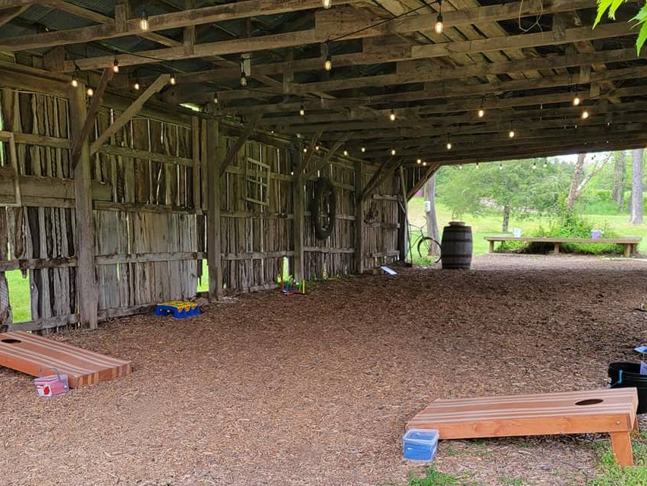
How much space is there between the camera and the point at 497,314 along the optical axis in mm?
6503

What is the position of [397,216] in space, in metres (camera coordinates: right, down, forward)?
(2.07, -0.76, 14.13)

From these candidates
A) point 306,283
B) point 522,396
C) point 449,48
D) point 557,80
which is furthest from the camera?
point 306,283

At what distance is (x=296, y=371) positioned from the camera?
4.14 meters

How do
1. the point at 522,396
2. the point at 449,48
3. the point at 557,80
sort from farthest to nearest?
the point at 557,80 > the point at 449,48 > the point at 522,396

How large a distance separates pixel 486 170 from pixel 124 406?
21.0 metres

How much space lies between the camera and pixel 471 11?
389 cm

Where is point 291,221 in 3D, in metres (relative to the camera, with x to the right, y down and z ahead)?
(-0.60, -0.41, 9.46)

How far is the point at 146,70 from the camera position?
5.97 m

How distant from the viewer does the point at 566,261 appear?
14.4m

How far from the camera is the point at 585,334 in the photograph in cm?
527

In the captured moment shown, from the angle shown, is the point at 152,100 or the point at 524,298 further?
the point at 524,298

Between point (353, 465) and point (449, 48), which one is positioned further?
point (449, 48)

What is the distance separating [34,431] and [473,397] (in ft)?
8.88

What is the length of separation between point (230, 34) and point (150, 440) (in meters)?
4.16

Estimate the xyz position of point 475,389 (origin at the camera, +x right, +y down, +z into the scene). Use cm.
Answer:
(110, 105, 361)

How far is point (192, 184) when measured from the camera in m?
7.10

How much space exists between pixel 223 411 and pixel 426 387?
4.81 ft

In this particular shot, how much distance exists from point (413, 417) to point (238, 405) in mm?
1153

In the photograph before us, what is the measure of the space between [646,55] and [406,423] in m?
4.28

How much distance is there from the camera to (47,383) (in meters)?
3.52

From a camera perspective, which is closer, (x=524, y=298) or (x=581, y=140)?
(x=524, y=298)

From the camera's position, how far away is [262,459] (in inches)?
102
